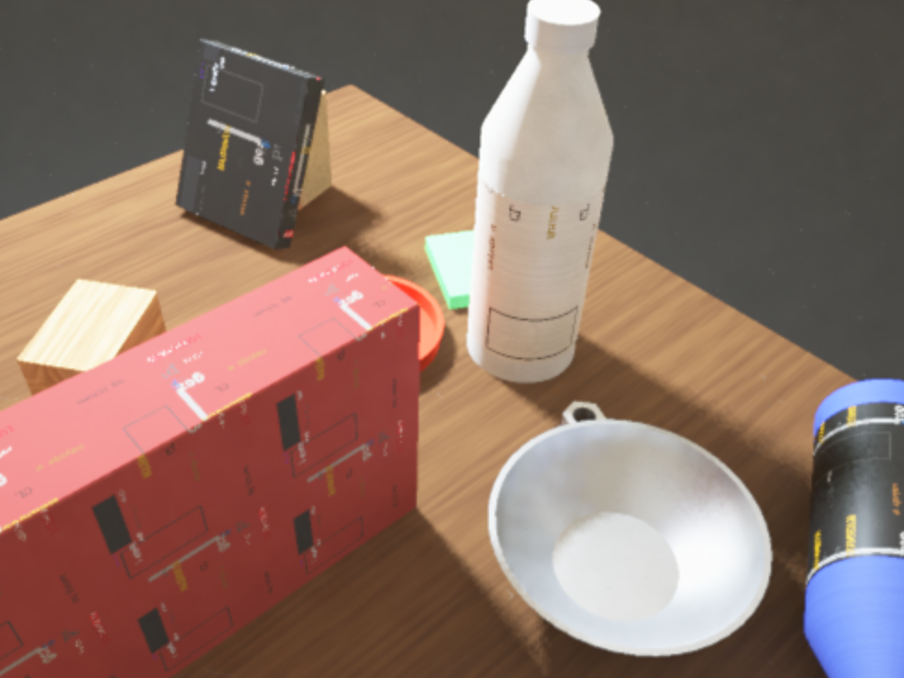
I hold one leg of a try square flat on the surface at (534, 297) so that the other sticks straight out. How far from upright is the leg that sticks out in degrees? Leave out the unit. 90
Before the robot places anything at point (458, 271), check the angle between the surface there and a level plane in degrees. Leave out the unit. 0
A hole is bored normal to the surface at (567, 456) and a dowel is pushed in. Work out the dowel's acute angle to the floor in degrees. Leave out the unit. 40
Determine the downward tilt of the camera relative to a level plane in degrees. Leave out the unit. 43
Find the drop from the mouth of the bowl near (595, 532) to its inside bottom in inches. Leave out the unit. 1.2
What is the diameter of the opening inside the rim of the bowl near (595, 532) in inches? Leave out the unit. 4.5
